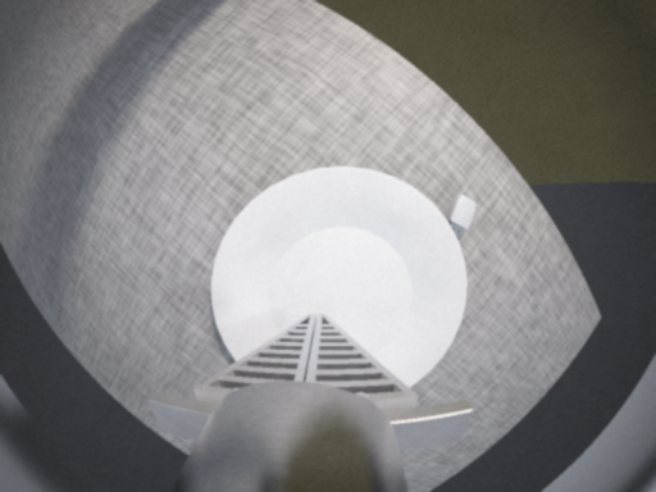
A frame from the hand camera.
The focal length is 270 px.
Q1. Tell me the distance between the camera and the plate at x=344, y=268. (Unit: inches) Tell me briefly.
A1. Close to 8.8 inches.

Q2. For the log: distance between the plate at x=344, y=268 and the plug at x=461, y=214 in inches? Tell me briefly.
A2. Roughly 4.4 inches in a straight line.

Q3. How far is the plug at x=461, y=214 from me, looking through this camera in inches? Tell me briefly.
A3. Somewhere near 8.4 inches.

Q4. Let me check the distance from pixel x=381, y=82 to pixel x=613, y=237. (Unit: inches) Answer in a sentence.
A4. I'd say 89.6 inches.

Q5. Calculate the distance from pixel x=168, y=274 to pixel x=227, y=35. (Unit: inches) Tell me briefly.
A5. Roughly 9.4 inches in a straight line.

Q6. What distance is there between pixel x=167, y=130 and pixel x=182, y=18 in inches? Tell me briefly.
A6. Somewhere around 5.3 inches.

